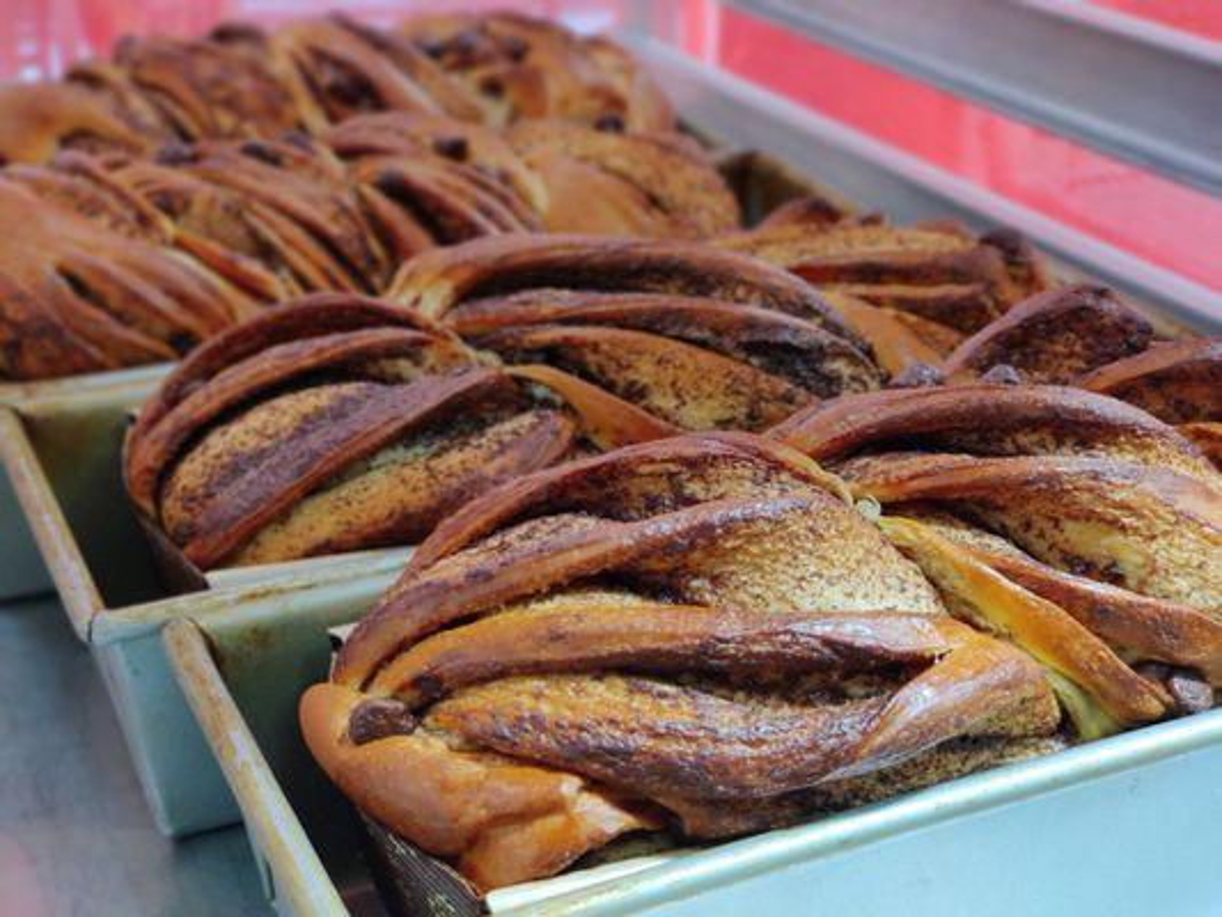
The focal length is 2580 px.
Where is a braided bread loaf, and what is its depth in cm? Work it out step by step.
Pixel: (659, 668)
Edges: (308, 695), (1023, 654)
Apparent size = √((1023 - 308)² + (695 - 654)²) = 716 px
Actual size ≈ 11.5 cm
Distance from the camera = focal length · actual size / apparent size = 2580 · 11.5 / 716 = 41.4 cm
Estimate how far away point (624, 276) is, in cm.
54.1
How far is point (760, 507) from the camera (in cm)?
42.5
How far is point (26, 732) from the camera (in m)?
0.541
